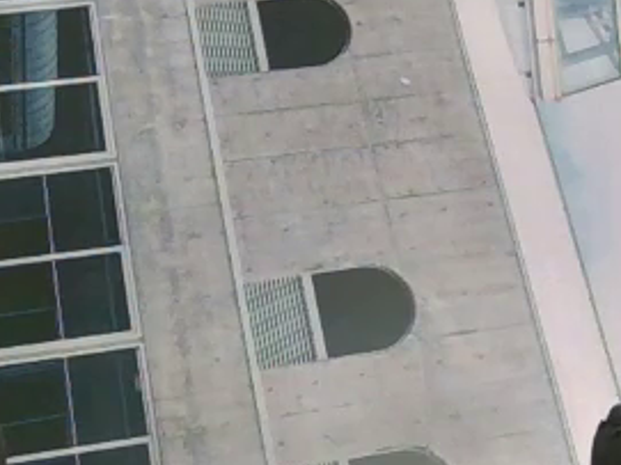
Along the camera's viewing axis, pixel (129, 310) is 179 mm out.
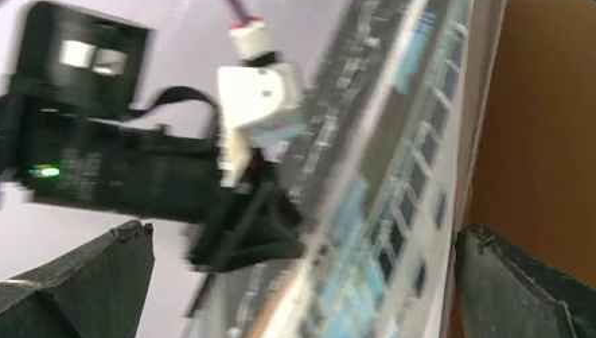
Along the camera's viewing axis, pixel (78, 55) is 331 mm out.
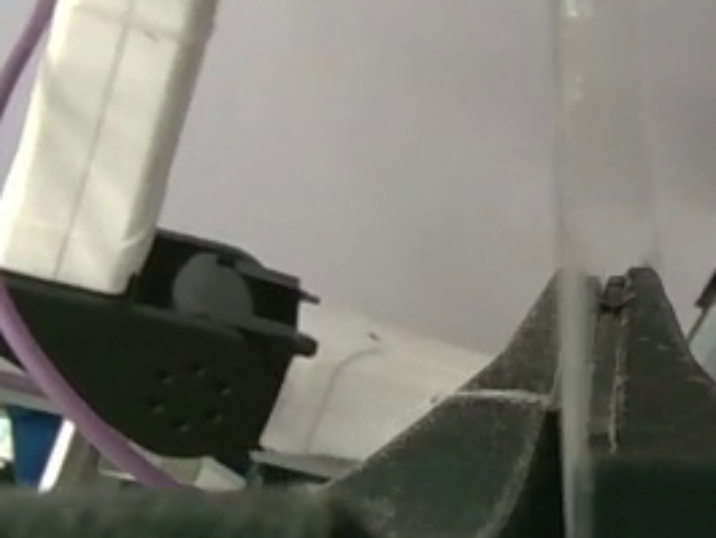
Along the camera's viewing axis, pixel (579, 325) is 117 mm out.
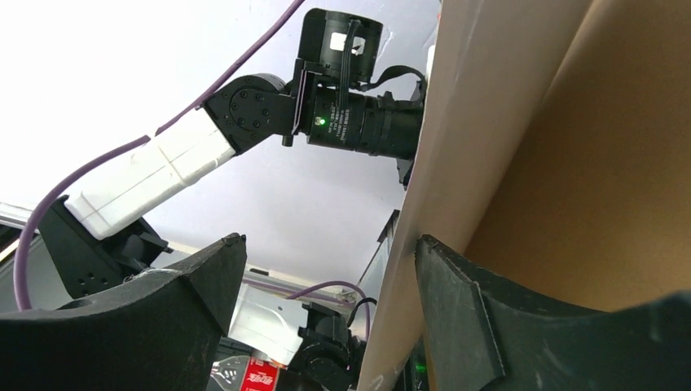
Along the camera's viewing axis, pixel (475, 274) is 96 mm out.
